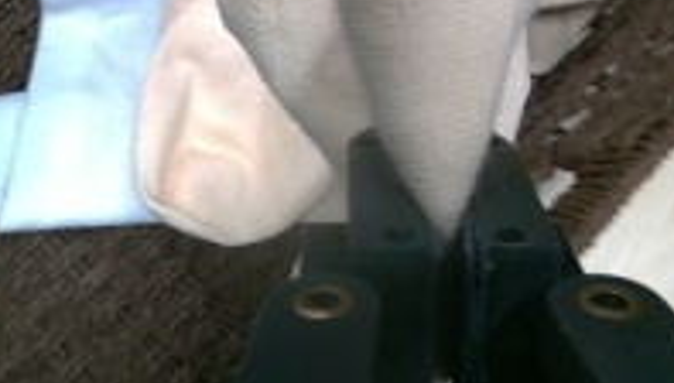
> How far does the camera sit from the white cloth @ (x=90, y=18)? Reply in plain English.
About 10.4 inches from the camera.
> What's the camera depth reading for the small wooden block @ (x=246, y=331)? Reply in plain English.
This image doesn't seem to have a small wooden block in it.
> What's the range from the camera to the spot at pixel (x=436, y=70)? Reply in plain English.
That's 3.3 inches.
